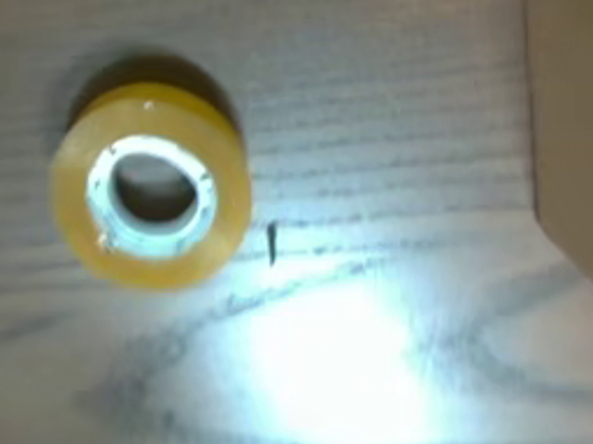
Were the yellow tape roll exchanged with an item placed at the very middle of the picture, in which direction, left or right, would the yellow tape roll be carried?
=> right
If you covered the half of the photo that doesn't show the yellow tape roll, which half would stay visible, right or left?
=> left
